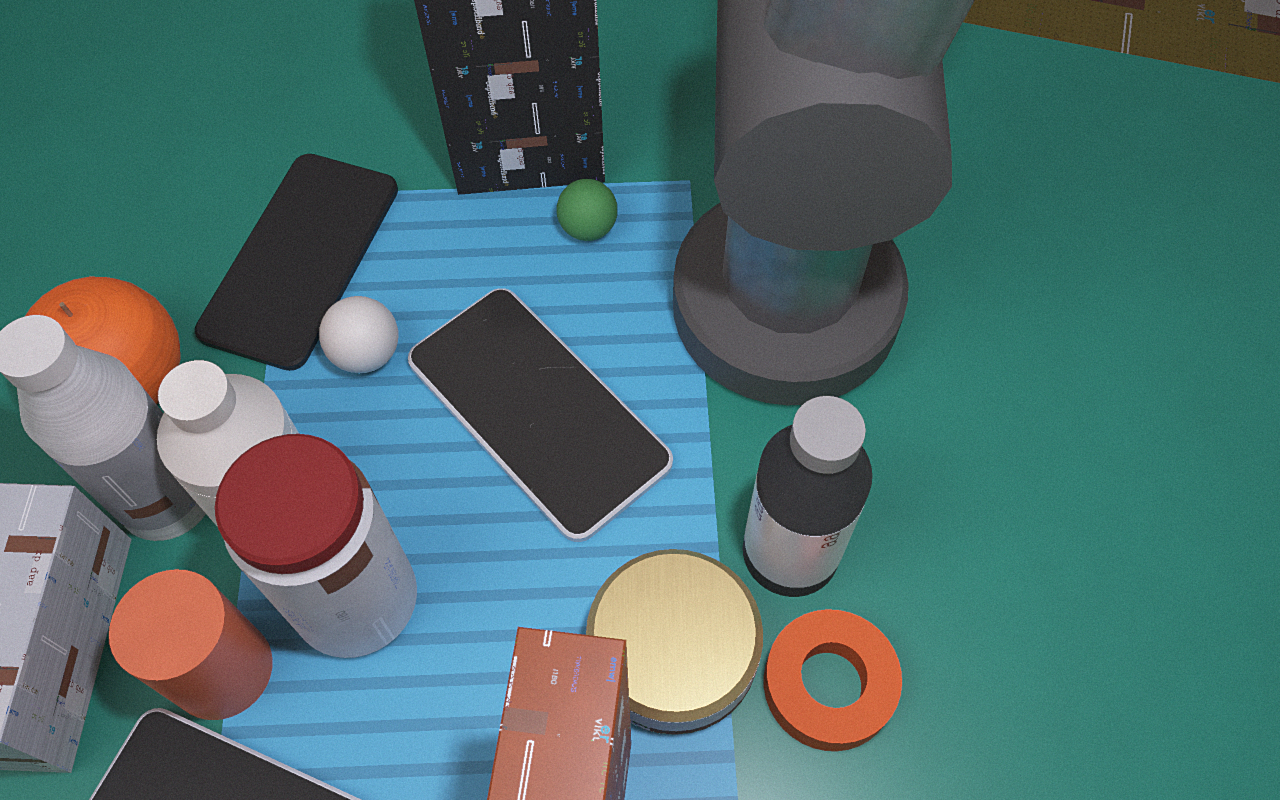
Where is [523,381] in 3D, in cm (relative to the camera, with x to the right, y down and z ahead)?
(-6.5, -1.0, 65.5)

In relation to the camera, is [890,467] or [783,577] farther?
[890,467]

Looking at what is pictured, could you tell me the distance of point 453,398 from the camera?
0.650 metres

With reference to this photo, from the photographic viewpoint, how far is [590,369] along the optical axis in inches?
26.00

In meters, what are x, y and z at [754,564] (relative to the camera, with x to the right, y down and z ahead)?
(0.058, 0.083, 0.596)

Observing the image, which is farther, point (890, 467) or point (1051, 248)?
point (1051, 248)

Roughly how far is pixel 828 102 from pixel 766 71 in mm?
35

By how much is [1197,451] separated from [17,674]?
0.599 m

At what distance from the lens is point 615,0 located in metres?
0.803

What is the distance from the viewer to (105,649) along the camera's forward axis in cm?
59.5

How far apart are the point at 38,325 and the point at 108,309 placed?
0.111 meters

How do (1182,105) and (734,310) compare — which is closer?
(734,310)

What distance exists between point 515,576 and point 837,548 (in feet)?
0.553

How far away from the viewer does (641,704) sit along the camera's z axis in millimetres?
545

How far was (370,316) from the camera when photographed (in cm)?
63.7

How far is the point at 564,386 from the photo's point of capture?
0.653 meters

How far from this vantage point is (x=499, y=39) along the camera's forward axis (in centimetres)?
61.5
